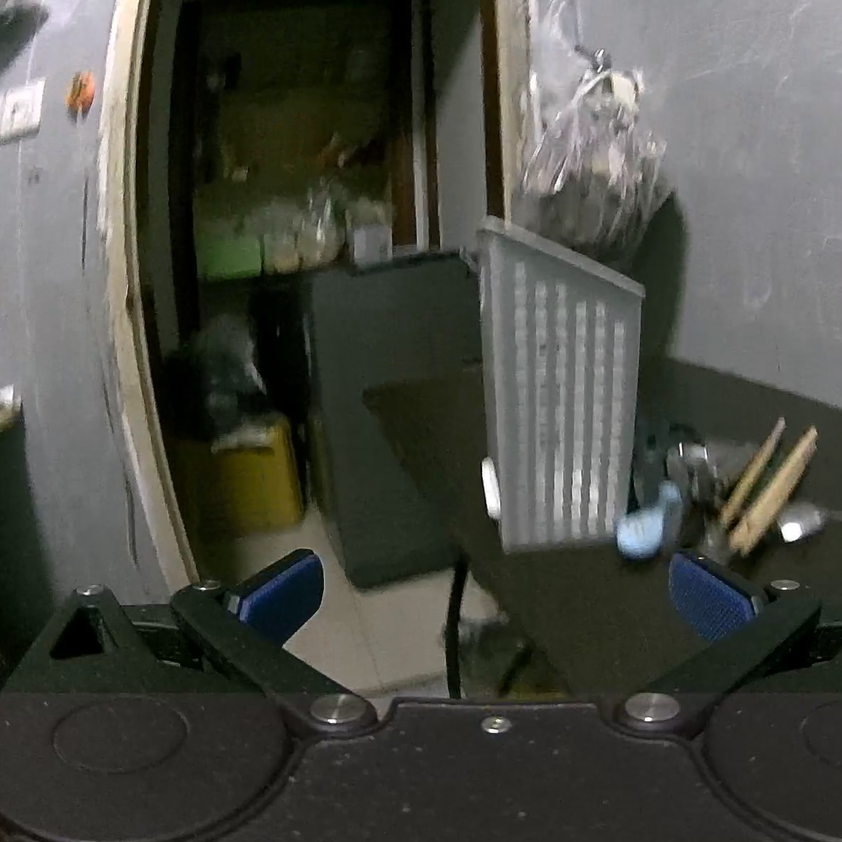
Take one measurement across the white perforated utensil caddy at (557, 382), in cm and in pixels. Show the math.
True span ≈ 7.9 cm
Opposite edges: (484, 385), (636, 380)
Apparent span = sqrt((636 - 484)^2 + (385 - 380)^2) = 152 px
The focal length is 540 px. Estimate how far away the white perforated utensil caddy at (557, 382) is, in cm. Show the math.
Depth = focal length * true span / apparent span = 540 * 7.9 / 152 = 28.1 cm
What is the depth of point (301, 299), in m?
1.28
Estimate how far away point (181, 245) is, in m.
1.67
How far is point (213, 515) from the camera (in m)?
1.62
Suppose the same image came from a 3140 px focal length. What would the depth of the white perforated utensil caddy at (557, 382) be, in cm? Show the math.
Depth = focal length * true span / apparent span = 3140 * 7.9 / 152 = 163.2 cm
